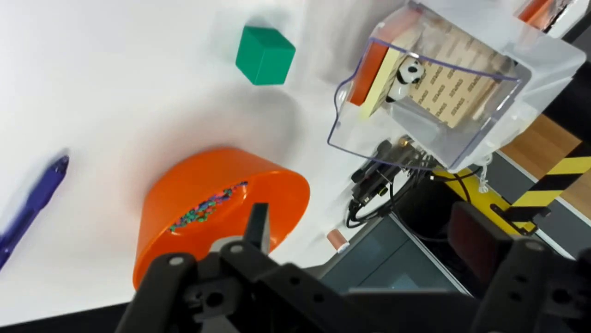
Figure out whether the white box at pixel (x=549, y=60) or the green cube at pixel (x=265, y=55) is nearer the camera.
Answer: the green cube
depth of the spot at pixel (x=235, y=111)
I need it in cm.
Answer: 29.8 cm
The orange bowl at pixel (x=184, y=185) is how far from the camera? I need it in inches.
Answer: 10.5 in
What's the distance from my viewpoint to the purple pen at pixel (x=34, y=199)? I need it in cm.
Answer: 22.6 cm
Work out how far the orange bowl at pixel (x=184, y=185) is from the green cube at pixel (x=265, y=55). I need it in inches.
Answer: 4.6 in
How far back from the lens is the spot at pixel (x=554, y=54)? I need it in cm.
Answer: 31.0 cm
